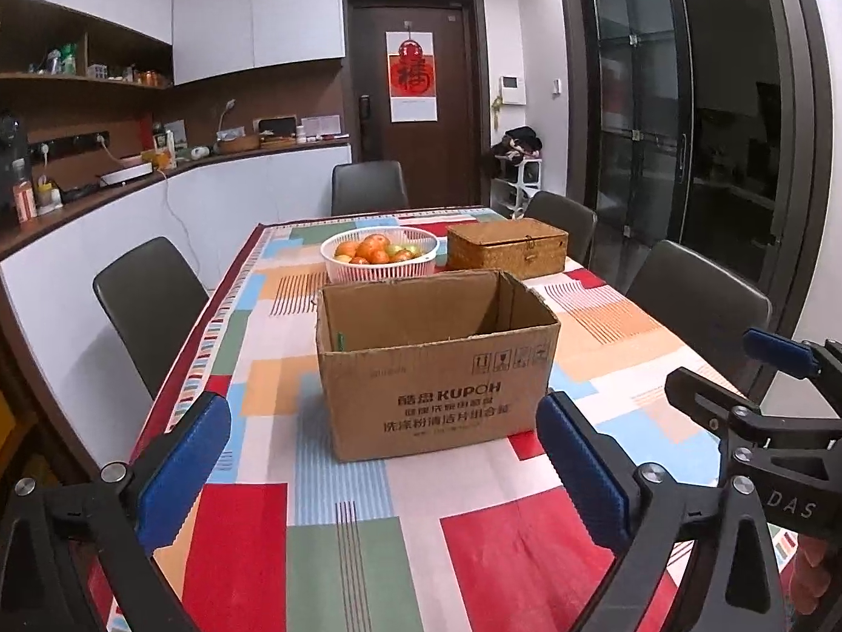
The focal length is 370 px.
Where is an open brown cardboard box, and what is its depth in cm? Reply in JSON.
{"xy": [436, 362], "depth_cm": 32.0}
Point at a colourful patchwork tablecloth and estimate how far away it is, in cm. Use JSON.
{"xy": [351, 532], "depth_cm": 29.4}
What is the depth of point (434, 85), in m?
2.321
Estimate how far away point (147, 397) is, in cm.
112.1
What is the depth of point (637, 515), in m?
0.055
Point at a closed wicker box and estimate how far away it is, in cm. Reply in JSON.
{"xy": [506, 247], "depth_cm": 72.0}
